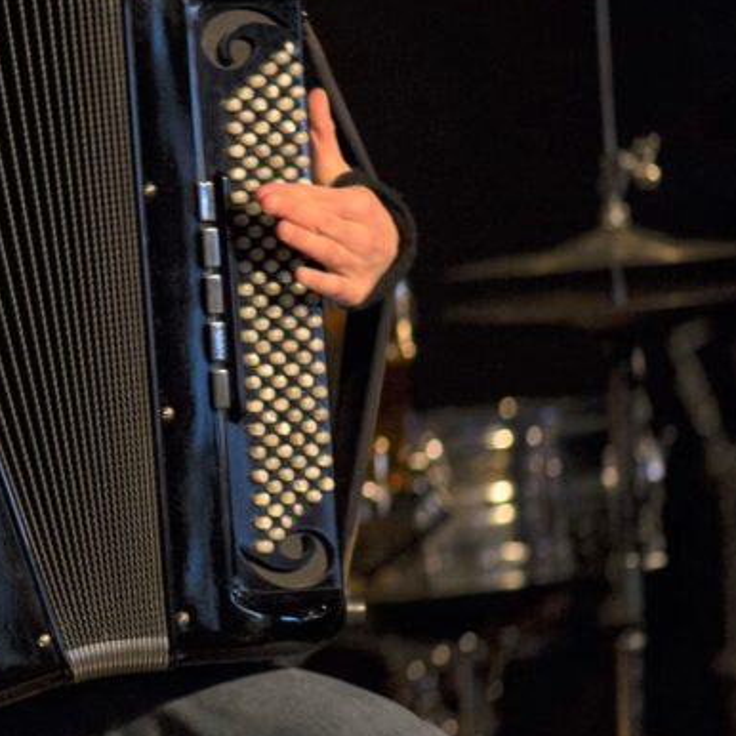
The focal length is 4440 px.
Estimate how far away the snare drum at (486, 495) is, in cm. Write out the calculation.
Edges: (354, 571), (594, 570)
Actual size ~ 31.1 cm
Size in pixels = sqrt((594 - 354)**2 + (571 - 570)**2) = 240 px
Depth = focal length * actual size / size in pixels = 4440 * 31.1 / 240 = 575.4 cm
